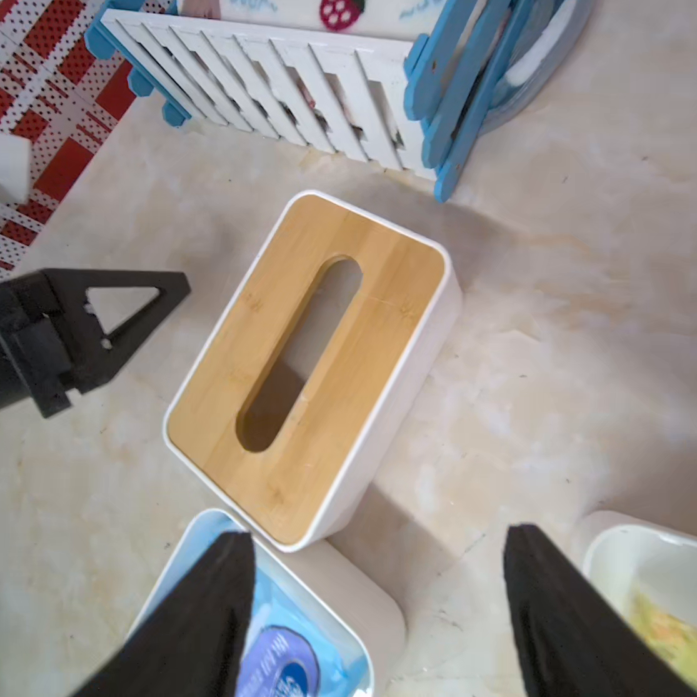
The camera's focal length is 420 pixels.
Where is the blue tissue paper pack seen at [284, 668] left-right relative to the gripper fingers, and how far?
Best guess: 4.4 centimetres left.

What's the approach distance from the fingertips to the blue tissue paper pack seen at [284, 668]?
4.8 centimetres.

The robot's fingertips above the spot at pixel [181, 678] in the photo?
Yes.

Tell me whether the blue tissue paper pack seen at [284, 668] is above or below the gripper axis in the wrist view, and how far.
14.1 centimetres down in the wrist view.

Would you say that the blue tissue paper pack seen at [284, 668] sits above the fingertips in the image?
No.

